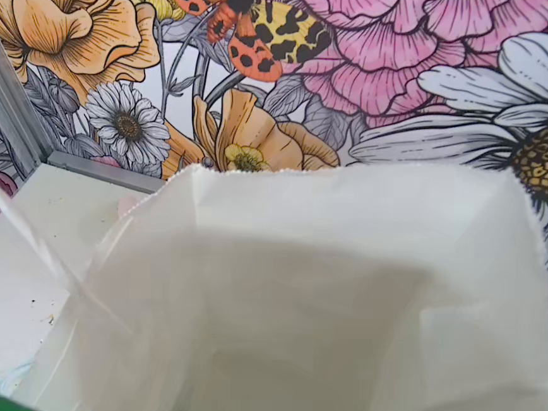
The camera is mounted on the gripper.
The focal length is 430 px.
Would the spot at column 365, row 64 be more than 22 cm from the camera in this shot? Write 1 for yes and 0 for no.
1

How far is the spot at column 440, row 134 from where the picture was taken (centimeters)? Round it.
41

Tell me how far into the scene the spot at column 125, row 19 sits, measured from the camera. [centimeters] Round it.
43

The spot at column 375, row 117 or the spot at column 135, row 100: which one is farther away from the camera?
spot at column 135, row 100

The spot at column 523, row 33 is how far from the camera (centimeters)? Round it.
34

Find the depth of the spot at column 338, row 24. [centimeters] Round it.
37

